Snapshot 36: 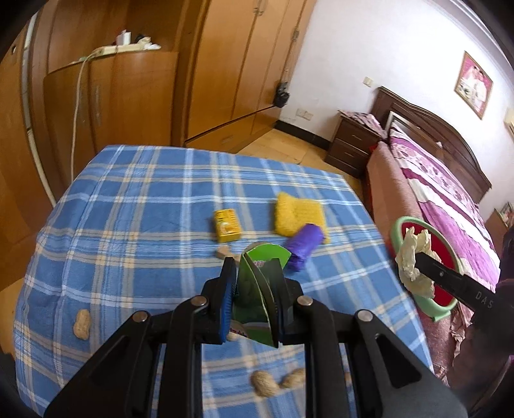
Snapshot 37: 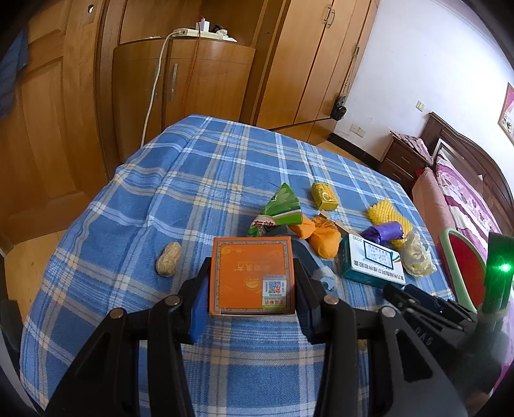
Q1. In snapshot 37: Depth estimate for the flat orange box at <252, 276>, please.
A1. 0.097 m.

